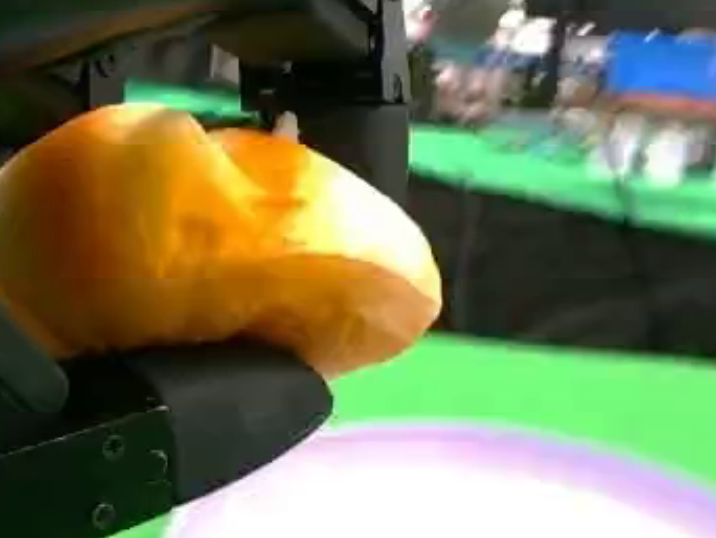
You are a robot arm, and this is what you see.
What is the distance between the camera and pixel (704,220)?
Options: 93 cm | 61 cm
93 cm

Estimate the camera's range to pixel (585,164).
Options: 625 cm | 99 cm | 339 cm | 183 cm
99 cm

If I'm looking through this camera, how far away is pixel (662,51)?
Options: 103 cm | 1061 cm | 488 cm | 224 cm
103 cm

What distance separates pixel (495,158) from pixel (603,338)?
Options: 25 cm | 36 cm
25 cm

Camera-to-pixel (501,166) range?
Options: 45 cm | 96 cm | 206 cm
96 cm

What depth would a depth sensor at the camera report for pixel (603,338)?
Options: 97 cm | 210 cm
97 cm

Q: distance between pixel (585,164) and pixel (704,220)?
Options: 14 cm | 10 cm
14 cm

